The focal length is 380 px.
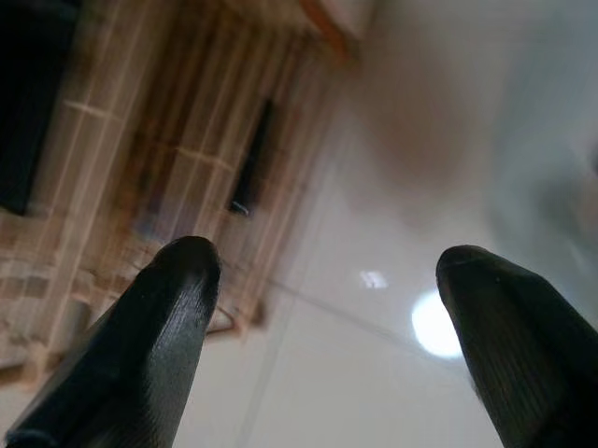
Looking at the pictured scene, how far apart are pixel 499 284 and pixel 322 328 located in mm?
682

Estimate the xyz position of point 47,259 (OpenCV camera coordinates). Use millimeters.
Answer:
(-265, 38, 395)

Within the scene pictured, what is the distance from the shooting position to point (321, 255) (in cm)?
74.2

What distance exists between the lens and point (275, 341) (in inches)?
30.44

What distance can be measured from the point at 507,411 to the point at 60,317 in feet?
1.480

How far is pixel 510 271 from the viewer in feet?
0.250

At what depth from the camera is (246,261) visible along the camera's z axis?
754 mm

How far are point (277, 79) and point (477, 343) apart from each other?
2.119 feet

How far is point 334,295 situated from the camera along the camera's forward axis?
72.4cm

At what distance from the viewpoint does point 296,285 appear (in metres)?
0.761

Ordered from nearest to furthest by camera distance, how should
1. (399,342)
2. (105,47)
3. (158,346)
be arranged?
(158,346) → (105,47) → (399,342)

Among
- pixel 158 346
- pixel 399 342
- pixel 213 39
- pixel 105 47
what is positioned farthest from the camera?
pixel 399 342

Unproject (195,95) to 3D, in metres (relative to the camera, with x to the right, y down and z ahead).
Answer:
(-0.148, -0.179, 0.532)

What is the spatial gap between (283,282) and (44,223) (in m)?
0.467

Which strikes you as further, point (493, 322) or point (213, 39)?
point (213, 39)

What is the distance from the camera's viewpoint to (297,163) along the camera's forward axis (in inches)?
30.31

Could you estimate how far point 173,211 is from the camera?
550 millimetres

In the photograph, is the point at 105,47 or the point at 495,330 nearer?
the point at 495,330

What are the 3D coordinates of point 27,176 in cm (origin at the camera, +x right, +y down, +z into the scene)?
(-26.2, -4.5, 36.3)

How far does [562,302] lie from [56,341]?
45.1cm

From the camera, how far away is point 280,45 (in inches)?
24.99

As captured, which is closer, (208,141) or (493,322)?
(493,322)

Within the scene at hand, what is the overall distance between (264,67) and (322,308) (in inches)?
17.48
